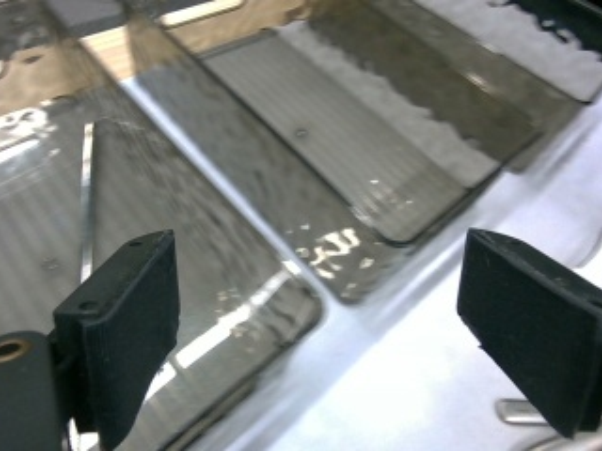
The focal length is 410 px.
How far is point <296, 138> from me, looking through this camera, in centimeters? about 32.0 cm
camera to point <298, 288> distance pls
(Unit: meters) about 0.174 m
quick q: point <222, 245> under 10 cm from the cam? no
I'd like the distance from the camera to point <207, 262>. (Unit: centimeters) about 24.6 cm
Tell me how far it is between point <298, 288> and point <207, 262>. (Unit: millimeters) about 91 mm
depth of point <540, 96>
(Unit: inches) about 11.7 in
